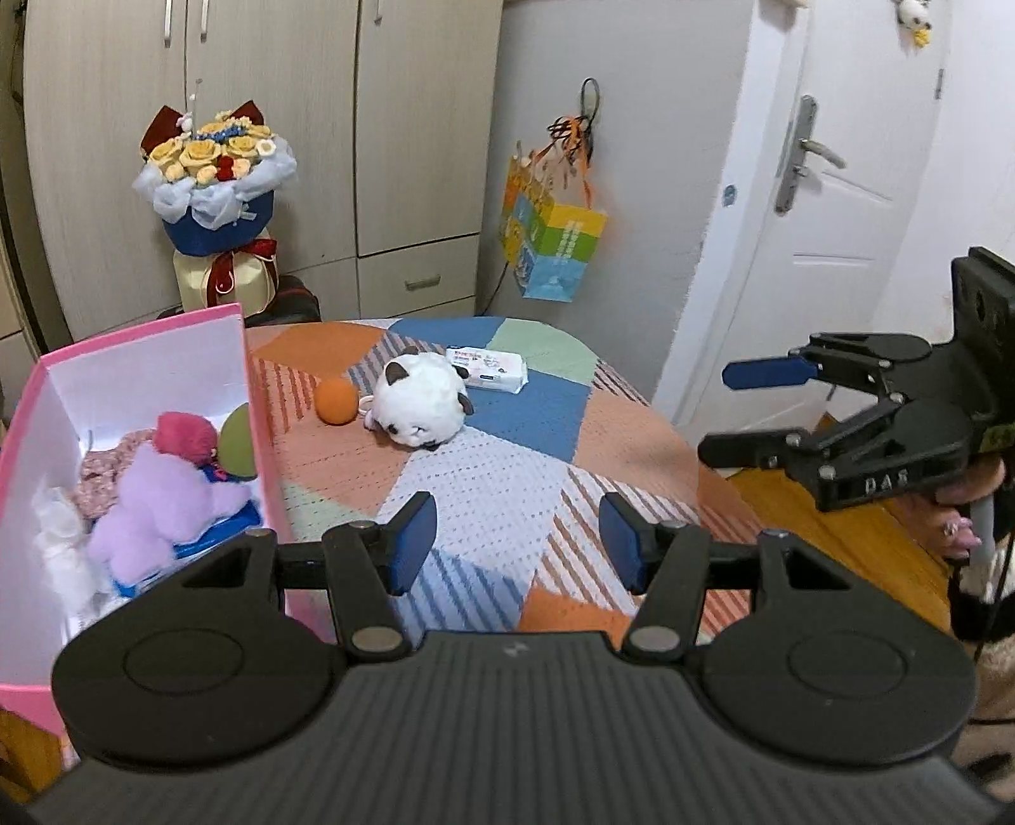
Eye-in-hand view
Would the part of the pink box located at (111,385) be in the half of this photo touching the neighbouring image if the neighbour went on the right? no
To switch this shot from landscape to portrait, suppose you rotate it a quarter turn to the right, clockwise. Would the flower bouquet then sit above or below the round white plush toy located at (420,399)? above
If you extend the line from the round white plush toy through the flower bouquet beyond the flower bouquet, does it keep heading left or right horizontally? left
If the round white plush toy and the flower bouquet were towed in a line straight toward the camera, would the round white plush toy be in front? yes
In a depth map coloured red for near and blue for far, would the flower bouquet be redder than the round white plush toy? no
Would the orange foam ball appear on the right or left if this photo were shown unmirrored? left
